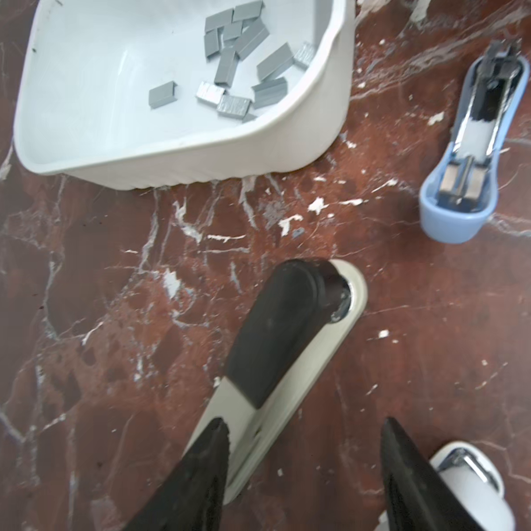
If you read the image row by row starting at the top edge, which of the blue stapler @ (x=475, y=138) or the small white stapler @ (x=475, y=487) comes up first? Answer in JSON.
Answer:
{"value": "the blue stapler"}
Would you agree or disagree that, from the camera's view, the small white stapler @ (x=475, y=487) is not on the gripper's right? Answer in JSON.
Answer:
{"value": "disagree"}
